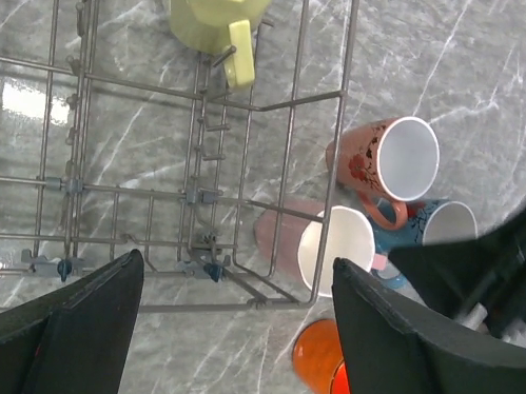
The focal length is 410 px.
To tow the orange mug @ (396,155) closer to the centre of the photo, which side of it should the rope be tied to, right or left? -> left
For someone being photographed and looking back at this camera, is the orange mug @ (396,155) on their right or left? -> left
